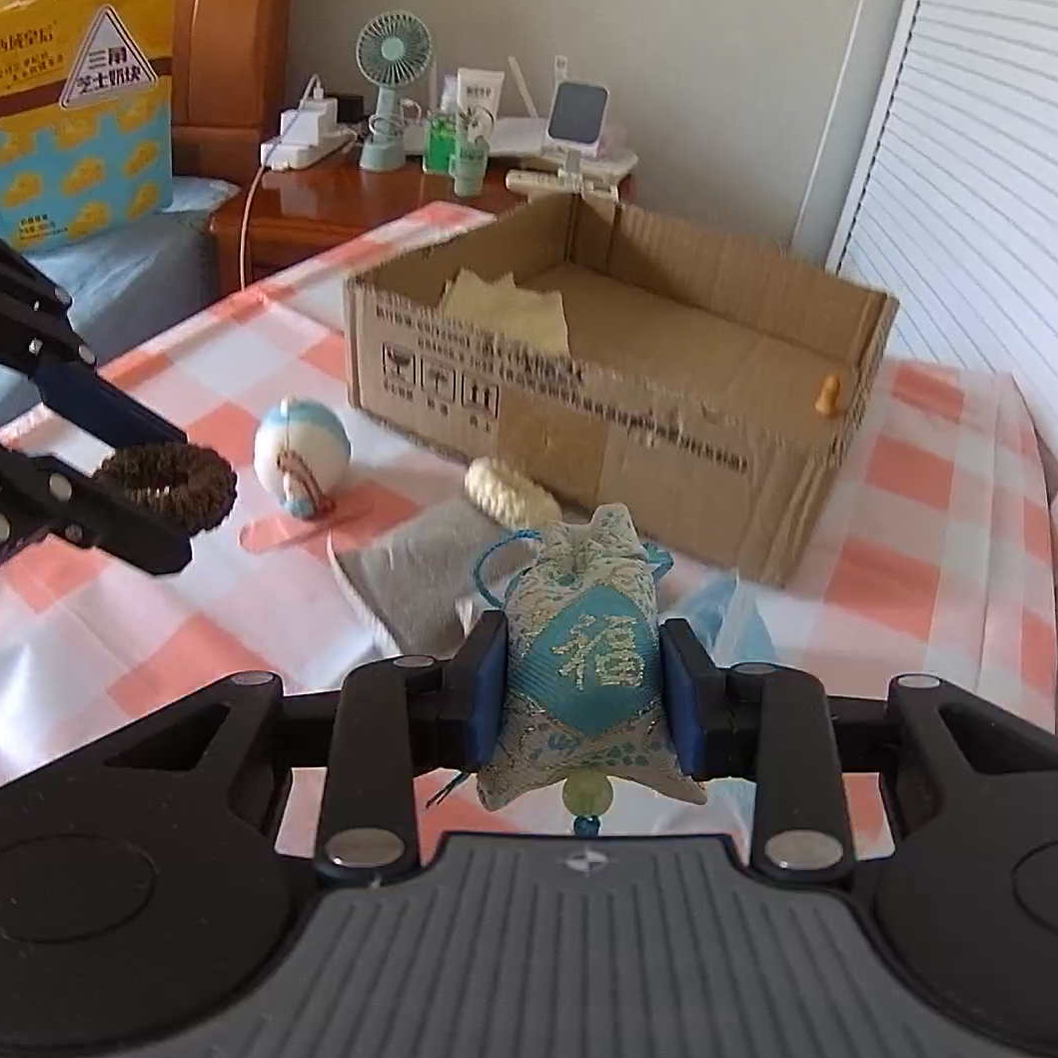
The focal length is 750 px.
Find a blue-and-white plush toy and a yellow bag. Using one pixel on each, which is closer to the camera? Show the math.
Blue-and-white plush toy: at (303, 449), depth ≈ 30.4 cm
Yellow bag: at (70, 57), depth ≈ 54.9 cm
Compare the depths: 30.4 < 54.9
Answer: blue-and-white plush toy
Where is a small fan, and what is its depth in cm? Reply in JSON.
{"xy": [398, 43], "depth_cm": 79.4}
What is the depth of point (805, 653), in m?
0.301
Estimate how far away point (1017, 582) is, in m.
0.353
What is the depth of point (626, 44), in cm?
94.8
